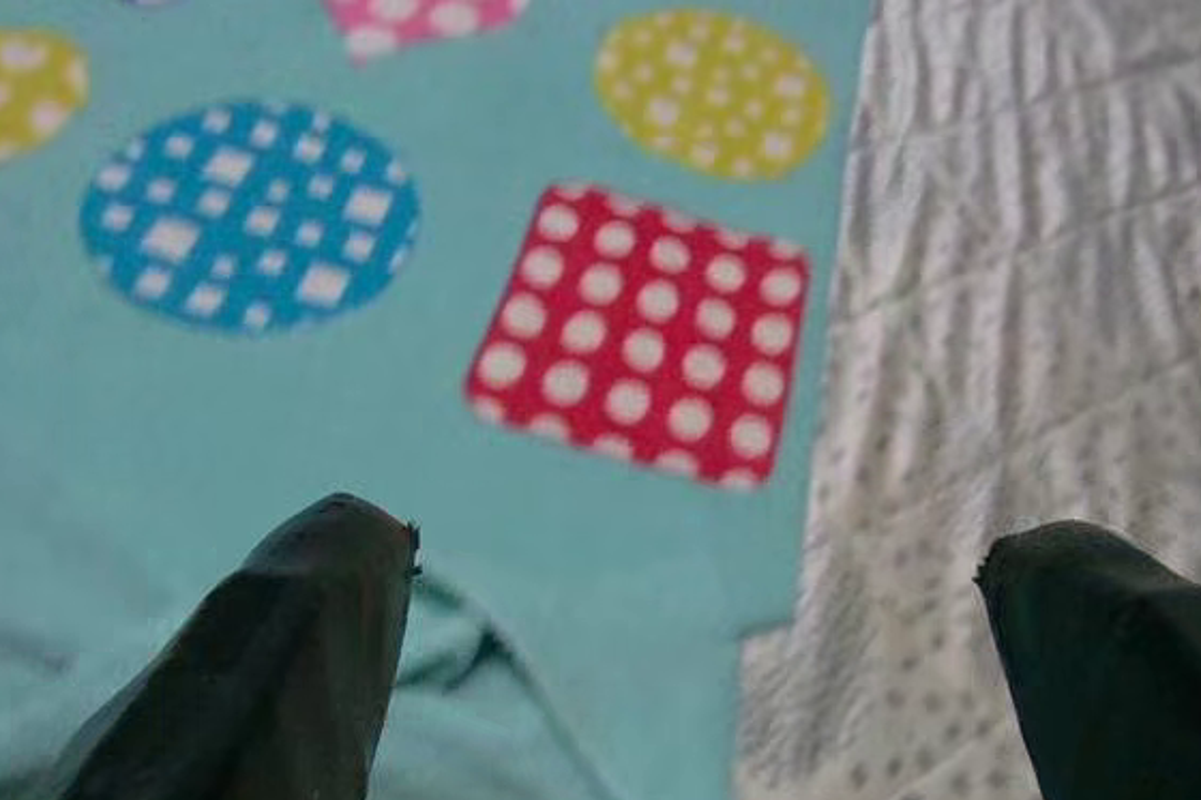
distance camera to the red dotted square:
0.388 metres.
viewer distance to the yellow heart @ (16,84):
0.383 metres.
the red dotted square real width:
0.132 metres.
